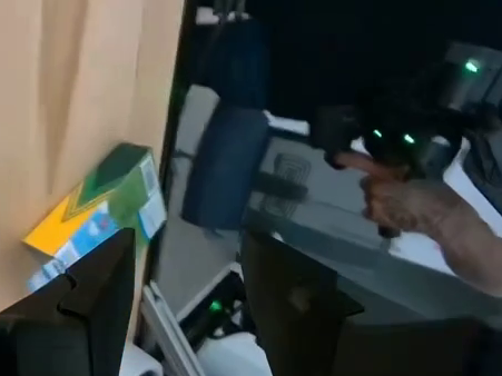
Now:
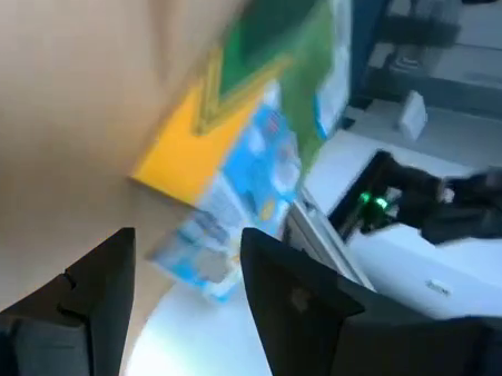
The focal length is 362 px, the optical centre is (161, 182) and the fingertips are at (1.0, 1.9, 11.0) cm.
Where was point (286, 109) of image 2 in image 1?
[113, 215]
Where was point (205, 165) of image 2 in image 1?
[63, 236]
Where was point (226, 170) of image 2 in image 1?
[73, 239]
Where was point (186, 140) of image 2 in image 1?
[56, 224]
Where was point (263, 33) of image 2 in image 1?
[107, 177]
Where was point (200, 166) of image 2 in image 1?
[60, 237]
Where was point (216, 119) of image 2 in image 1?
[73, 214]
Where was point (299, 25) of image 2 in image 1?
[123, 176]
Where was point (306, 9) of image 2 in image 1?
[128, 170]
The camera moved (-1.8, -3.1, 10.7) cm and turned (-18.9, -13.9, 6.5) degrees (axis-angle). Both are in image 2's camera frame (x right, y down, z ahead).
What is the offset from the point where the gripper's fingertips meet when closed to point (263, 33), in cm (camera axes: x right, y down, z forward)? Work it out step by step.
Match in image 1: (107, 177)
Lens distortion: small
Corrected for the turn = (107, 177) rotated by (18.9, 13.9, -6.5) degrees = (188, 54)
Shift in x = 188 - 263 = -75 px
Pixels from centre = 188 - 161 = 27 px
Depth = (focal length * move right - pixels from centre * move ahead) / shift = (362 * (-1.8) - 27 * 10.7) / (-75) = (-651.6 - 288.9) / (-75) = -940.5 / (-75) = 12.5 cm
Right of the camera = (x - centre x) * depth / focal length = (263 - 161) * 12.5 / 362 = 3.5 cm
Down from the camera = (y - centre y) * depth / focal length = (33 - 182) * 12.5 / 362 = -5.1 cm
Offset = (right, down, depth) - fingertips = (3.5, -5.1, 12.5) - (1.0, 1.9, 11.0) = (2.5, -7.0, 1.5) cm
Would closing now pinch that exact spot? no
